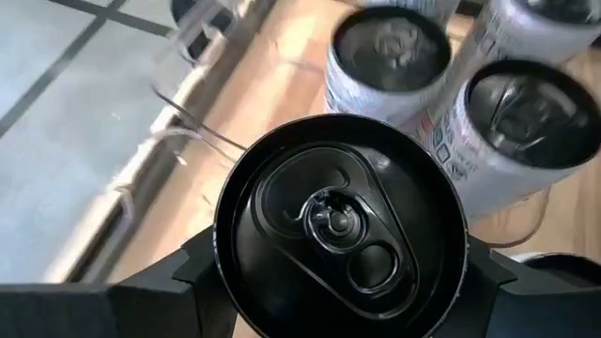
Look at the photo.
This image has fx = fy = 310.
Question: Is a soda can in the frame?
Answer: yes

